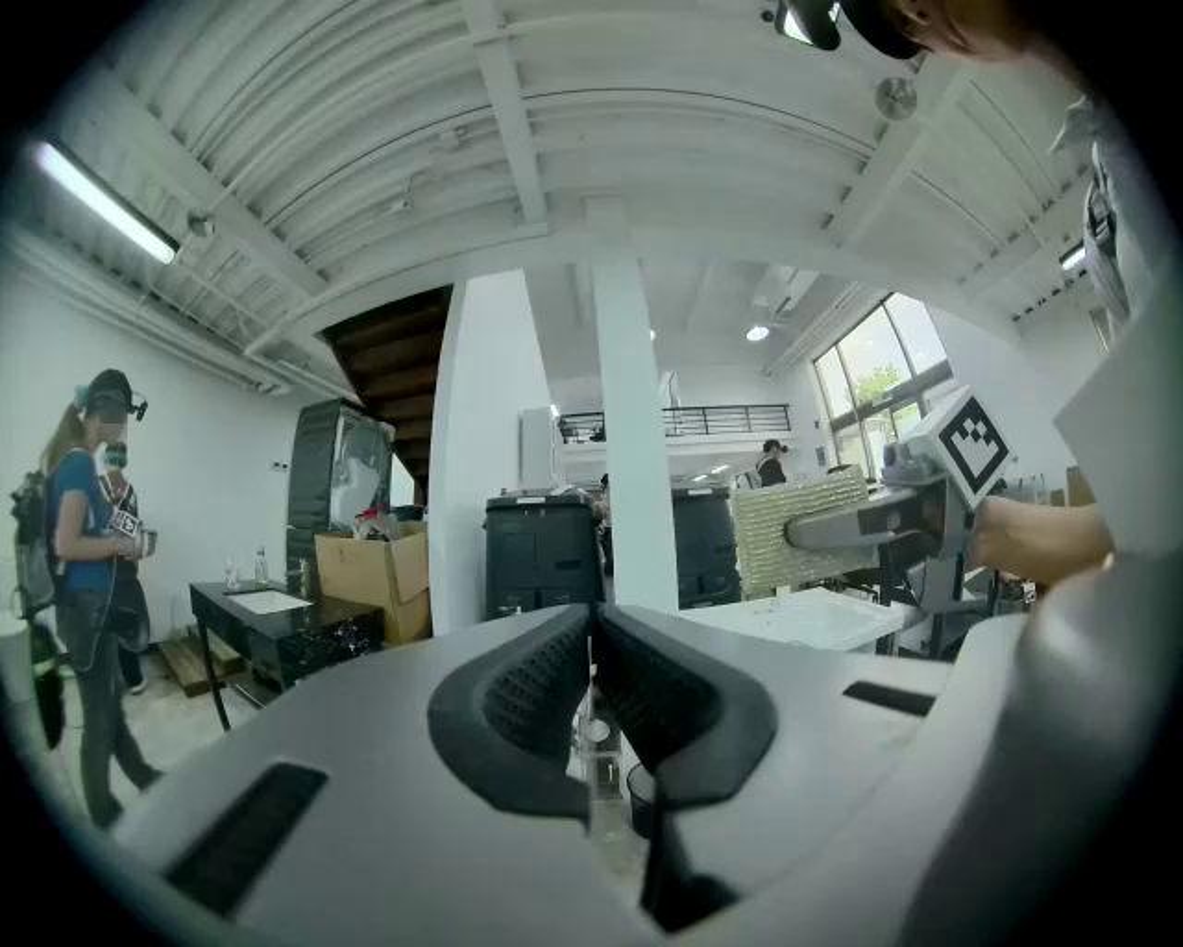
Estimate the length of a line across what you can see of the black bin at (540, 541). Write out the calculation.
True size ≈ 54.8 cm
Edge pixels: (487, 558), (598, 552)
Apparent size = √((598 − 487)² + (558 − 552)²) = 111 px
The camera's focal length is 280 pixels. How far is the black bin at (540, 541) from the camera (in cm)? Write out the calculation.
Distance = focal length × true size ÷ apparent size = 280 × 54.8 ÷ 111 = 138.2 cm
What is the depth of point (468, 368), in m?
1.59
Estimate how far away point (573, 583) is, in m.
1.27
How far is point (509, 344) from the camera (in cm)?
242.2
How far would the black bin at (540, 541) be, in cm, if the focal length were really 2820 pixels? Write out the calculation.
Distance = focal length × true size ÷ apparent size = 2820 × 54.8 ÷ 111 = 1392.2 cm
